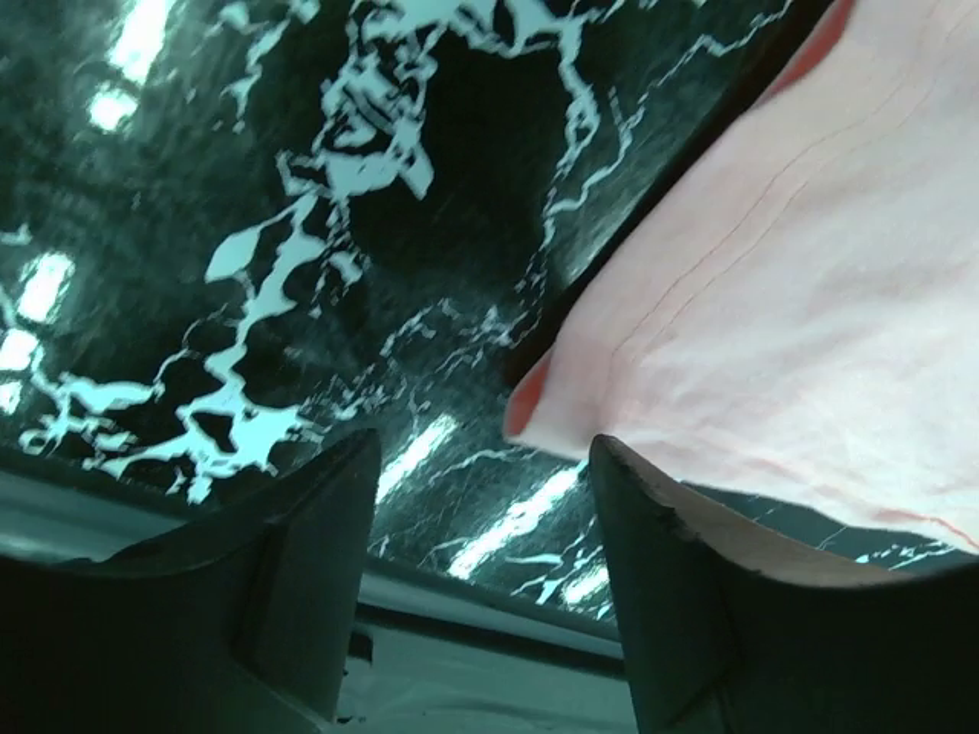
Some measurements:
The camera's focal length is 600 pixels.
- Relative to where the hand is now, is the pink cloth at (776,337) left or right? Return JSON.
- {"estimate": "right"}
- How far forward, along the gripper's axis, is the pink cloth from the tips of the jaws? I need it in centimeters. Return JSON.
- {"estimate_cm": 2.7}
